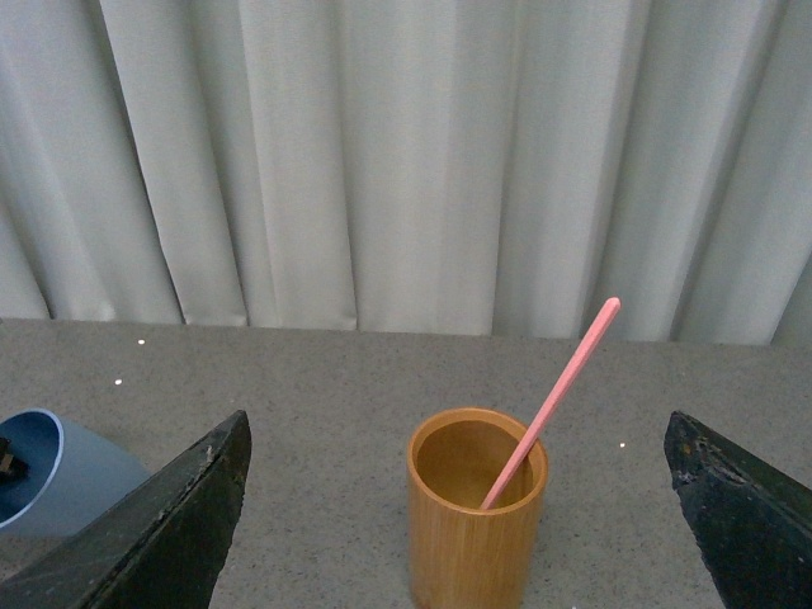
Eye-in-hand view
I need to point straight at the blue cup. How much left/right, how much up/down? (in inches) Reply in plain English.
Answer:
The horizontal and vertical correction to target the blue cup is 9.0 inches to the left and 7.6 inches down.
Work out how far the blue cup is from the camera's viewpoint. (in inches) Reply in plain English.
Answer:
As far as I can tell, the blue cup is 13.2 inches from the camera.
